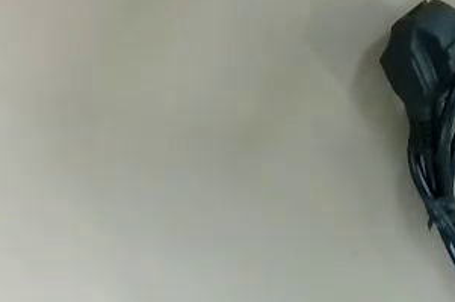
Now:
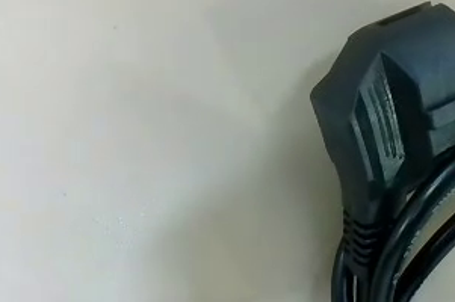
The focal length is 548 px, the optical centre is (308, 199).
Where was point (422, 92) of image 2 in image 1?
[441, 41]
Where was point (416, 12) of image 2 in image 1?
[423, 5]
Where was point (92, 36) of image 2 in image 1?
[235, 60]
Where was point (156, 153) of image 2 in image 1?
[289, 121]
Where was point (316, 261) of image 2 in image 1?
[396, 163]
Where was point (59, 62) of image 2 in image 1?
[216, 80]
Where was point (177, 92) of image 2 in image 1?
[295, 82]
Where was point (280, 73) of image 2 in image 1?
[351, 58]
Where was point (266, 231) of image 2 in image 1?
[364, 152]
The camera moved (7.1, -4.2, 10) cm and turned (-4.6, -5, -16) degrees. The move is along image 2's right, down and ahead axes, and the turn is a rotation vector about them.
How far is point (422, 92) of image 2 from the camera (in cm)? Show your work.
Same point in image 1: (441, 41)
Lens distortion: too large to triangulate
Depth ≈ 11.3 cm
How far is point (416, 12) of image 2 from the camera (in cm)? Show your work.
Same point in image 1: (423, 5)
Lens distortion: too large to triangulate
Depth ≈ 12.0 cm
